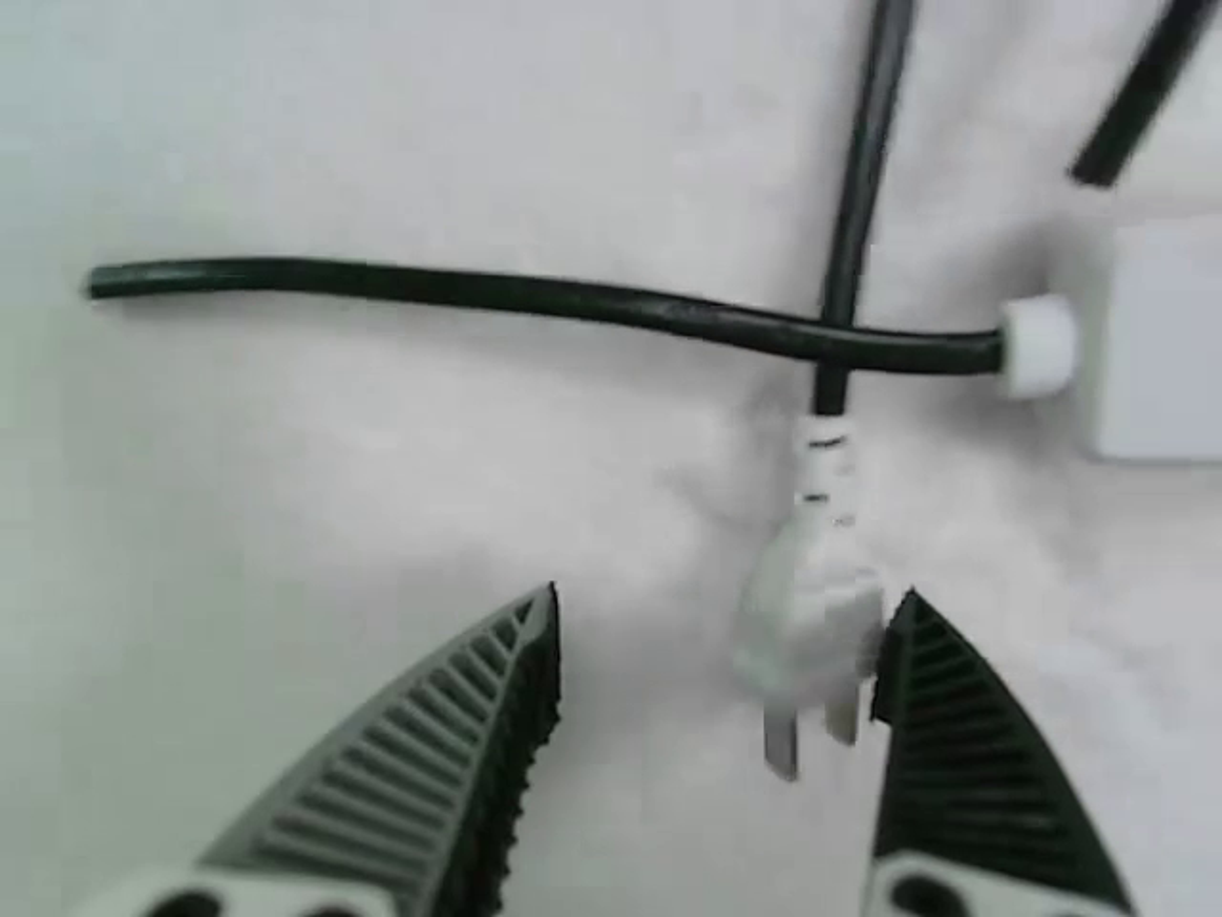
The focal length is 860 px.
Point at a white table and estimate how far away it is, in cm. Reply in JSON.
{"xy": [285, 497], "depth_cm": 15.9}
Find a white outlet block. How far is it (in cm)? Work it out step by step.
Pixel: (1165, 342)
Endpoints: (1137, 226), (1137, 461)
Span in the image = 461 - 226 = 235 px
True span ≈ 2.9 cm
Depth = focal length · true span / span in the image = 860 · 2.9 / 235 = 10.6 cm
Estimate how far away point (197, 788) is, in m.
0.185
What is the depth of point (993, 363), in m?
0.118
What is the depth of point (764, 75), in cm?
12.5
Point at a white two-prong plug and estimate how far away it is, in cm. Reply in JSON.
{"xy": [812, 621], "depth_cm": 12.9}
